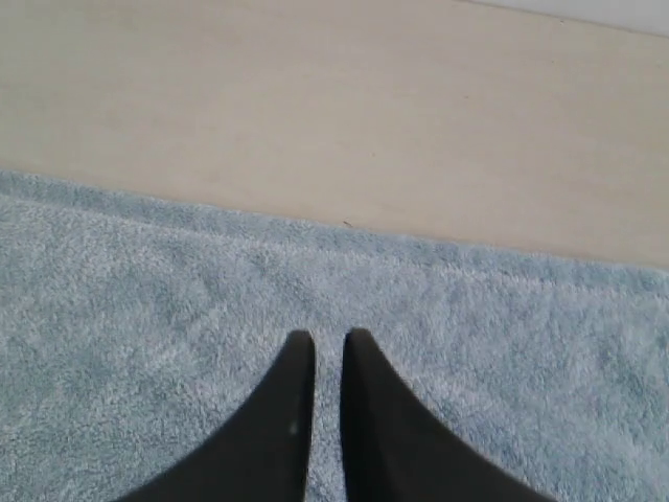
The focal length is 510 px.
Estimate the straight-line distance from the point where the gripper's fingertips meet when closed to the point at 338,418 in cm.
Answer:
17.7

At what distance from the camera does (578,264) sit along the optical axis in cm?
31.9

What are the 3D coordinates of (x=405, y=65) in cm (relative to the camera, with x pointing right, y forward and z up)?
(5.7, 40.7, 12.9)

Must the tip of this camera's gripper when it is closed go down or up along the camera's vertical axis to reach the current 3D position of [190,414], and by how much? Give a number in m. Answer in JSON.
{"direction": "down", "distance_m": 0.070}

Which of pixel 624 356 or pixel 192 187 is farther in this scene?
pixel 192 187

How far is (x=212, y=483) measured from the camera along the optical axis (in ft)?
0.20

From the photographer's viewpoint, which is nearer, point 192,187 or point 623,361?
point 623,361

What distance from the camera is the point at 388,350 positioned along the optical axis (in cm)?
29.8

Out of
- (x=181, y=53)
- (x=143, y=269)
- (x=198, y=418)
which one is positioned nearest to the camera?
(x=198, y=418)

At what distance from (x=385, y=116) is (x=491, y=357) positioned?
187mm

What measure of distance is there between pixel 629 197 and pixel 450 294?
0.477 feet

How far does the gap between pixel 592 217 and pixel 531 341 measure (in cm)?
10.1

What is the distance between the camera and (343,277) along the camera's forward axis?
12.65 inches

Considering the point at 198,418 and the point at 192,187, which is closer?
the point at 198,418

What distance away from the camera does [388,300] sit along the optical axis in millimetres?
314

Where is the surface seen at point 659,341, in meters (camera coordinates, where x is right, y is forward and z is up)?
(0.188, 0.300, -0.065)

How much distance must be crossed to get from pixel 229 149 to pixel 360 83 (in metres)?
0.11

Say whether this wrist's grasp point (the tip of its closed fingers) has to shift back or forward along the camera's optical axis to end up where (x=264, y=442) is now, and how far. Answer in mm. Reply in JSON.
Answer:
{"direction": "back", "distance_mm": 48}

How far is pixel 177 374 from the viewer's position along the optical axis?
0.29 meters

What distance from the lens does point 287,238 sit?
33.5cm

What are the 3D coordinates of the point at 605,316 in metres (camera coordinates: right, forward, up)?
(0.161, 0.306, -0.051)

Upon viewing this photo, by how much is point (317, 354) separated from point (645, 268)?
20.8 centimetres

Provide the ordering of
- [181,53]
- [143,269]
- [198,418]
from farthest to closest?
[181,53] > [143,269] > [198,418]

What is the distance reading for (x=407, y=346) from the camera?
0.981 ft

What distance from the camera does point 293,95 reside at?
0.40m

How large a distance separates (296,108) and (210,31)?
0.11m

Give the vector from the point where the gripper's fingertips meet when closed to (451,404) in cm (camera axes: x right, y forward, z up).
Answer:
(6.5, 16.1, -6.3)
